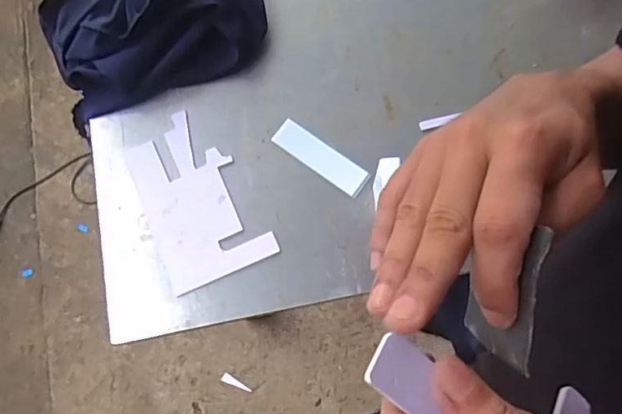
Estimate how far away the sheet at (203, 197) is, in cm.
65.7
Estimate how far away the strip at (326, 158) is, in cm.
66.7
